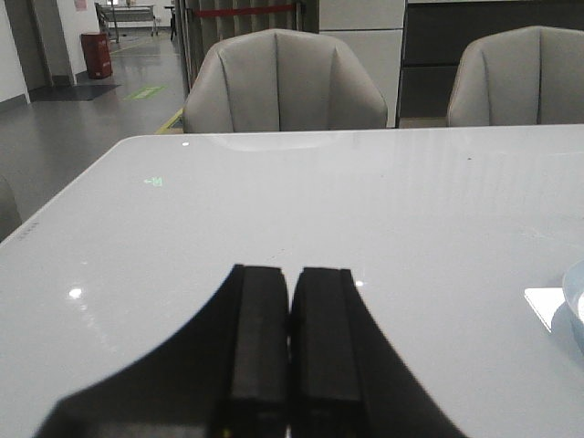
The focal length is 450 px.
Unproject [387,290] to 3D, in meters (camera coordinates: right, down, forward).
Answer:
(0.088, 0.085, 0.415)

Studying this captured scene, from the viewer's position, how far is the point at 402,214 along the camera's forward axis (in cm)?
55.4

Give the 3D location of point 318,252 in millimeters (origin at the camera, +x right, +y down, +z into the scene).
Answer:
(27, 57, 479)

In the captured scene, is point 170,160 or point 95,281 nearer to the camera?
point 95,281

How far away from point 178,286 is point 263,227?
0.444 ft

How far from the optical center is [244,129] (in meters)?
1.134

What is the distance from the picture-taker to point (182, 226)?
53.7 centimetres

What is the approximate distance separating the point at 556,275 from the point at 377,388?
1.410ft

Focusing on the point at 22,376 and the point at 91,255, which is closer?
the point at 22,376

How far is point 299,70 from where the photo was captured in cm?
114.1

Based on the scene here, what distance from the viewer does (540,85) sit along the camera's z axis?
1057mm

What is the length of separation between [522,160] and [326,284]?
710 millimetres

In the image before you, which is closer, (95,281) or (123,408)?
(123,408)

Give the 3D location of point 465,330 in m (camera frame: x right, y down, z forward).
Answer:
(0.140, 0.107, 0.365)

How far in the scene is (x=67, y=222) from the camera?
1.828 ft

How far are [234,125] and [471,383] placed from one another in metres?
0.909

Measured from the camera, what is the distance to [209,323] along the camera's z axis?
3.45 inches

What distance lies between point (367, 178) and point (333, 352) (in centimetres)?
59.3

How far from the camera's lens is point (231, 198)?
611 millimetres

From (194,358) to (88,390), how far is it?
0.054 feet

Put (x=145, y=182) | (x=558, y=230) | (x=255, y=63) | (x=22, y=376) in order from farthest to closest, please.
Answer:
(x=255, y=63) → (x=145, y=182) → (x=558, y=230) → (x=22, y=376)

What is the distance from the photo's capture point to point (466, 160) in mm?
725

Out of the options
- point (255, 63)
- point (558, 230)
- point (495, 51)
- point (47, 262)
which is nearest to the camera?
point (47, 262)
